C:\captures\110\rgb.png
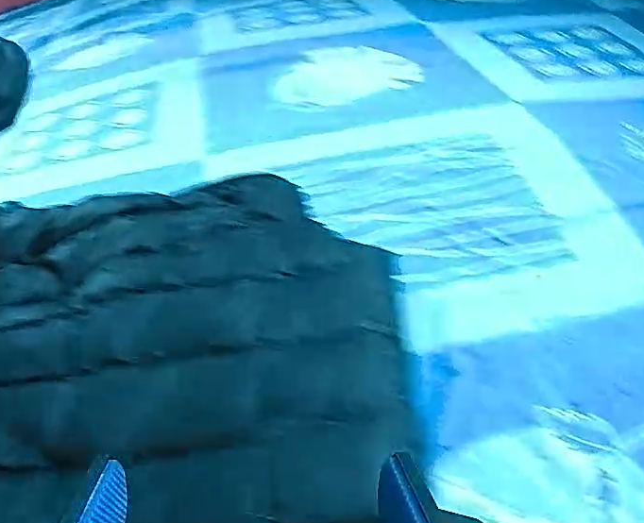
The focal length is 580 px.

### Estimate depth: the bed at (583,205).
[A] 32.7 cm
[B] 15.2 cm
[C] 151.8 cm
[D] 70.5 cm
[A]

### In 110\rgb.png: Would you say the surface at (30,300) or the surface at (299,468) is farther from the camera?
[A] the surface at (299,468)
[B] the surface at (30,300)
[B]

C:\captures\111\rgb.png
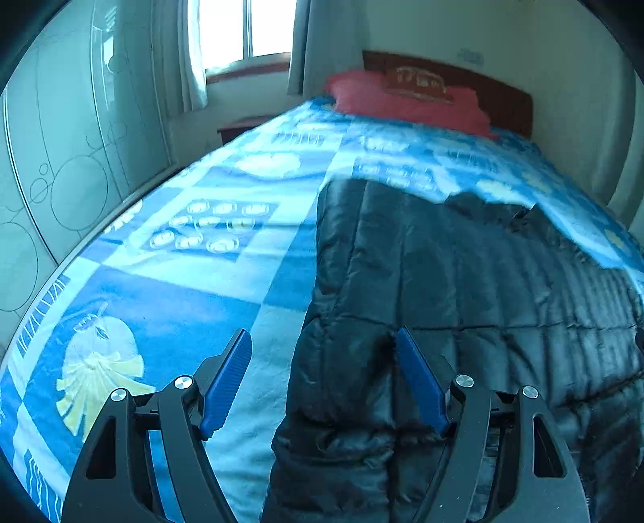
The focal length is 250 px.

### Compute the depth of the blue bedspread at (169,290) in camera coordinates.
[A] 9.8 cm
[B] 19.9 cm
[B]

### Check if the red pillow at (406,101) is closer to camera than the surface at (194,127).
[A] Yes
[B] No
[A]

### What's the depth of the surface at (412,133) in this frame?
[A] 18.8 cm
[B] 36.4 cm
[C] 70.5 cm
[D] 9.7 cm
[C]

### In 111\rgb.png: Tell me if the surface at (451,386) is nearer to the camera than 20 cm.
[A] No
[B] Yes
[B]

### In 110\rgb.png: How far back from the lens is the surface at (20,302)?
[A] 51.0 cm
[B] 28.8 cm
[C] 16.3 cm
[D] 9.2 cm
[B]

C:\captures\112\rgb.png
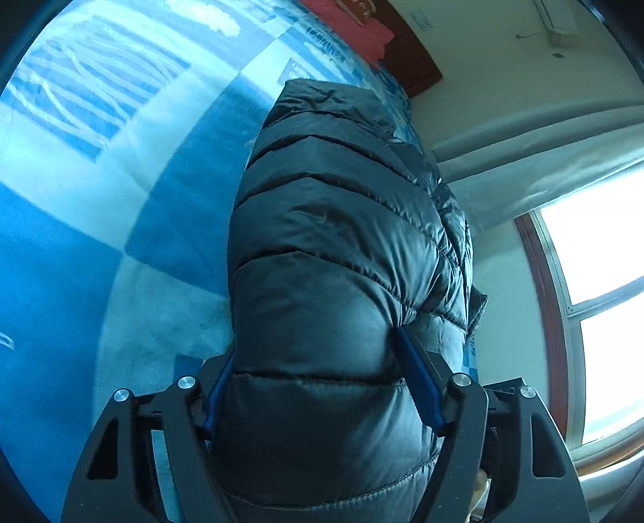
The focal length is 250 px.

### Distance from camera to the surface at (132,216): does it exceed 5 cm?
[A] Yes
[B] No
[A]

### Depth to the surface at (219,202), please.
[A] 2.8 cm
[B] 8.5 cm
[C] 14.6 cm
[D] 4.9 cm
[C]

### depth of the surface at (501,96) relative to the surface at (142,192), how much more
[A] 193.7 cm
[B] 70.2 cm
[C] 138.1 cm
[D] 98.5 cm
[B]

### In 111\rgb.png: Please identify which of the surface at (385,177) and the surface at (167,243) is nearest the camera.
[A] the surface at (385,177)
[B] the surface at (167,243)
[B]

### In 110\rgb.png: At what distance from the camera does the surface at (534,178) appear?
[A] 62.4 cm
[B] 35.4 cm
[B]

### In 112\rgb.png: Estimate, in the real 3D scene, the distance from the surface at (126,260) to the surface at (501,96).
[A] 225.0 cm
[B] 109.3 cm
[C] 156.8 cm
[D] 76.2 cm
[C]

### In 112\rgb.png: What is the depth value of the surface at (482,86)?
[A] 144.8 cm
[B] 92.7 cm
[B]

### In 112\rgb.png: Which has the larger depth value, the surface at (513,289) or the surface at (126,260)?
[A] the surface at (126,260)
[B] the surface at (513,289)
[B]

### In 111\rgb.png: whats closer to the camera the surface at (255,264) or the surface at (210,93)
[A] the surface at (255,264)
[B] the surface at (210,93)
[A]

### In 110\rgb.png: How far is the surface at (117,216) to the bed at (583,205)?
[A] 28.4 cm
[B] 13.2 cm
[A]

